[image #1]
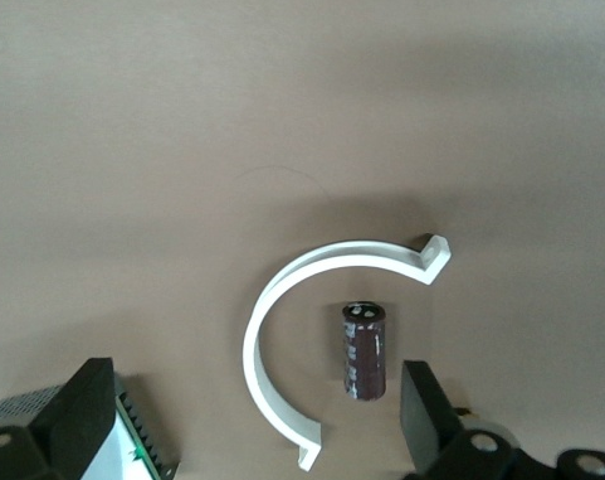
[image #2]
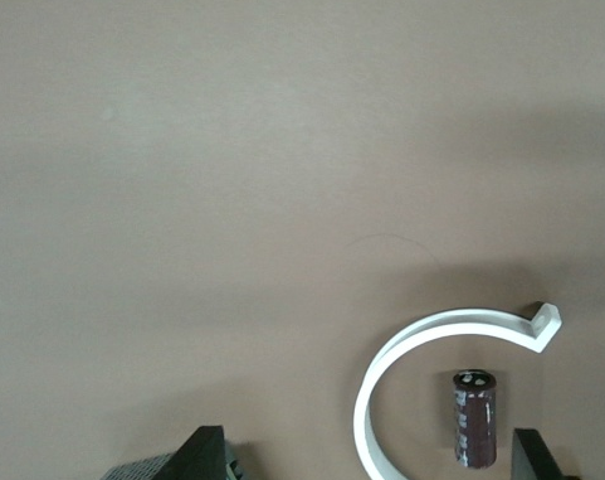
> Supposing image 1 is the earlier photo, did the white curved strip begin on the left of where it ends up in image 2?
yes
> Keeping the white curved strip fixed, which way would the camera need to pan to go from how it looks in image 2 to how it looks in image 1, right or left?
right
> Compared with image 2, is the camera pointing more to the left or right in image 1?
right
